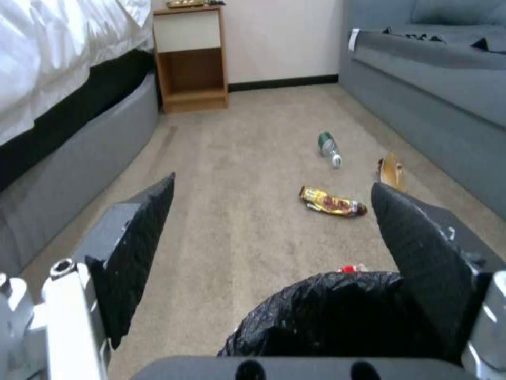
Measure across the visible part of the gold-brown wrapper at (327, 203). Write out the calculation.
Actual size: about 19.6 cm
Edges: (299, 194), (363, 214)
Size in the image = sqrt((363 - 299)^2 + (214 - 194)^2) = 67 px
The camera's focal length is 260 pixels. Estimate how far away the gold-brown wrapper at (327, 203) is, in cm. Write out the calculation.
Distance = focal length * actual size / size in the image = 260 * 19.6 / 67 = 76.1 cm
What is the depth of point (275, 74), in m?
1.89
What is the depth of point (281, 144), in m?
1.17
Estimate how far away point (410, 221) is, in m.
0.10
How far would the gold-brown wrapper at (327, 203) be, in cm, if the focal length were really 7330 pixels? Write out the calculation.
Distance = focal length * actual size / size in the image = 7330 * 19.6 / 67 = 2144.3 cm
